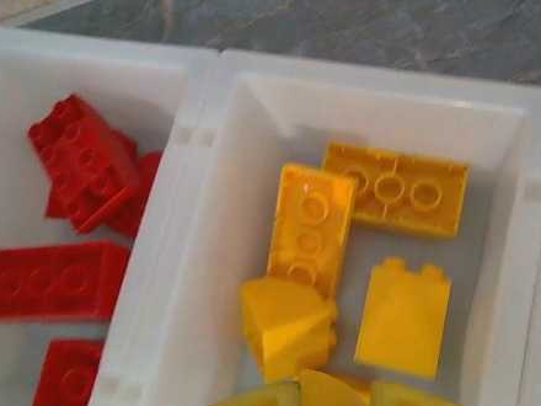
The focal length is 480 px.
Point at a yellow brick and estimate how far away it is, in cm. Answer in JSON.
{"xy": [411, 195], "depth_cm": 20.8}
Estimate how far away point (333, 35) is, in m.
0.26
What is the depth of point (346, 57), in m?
0.26
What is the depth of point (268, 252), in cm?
22.9
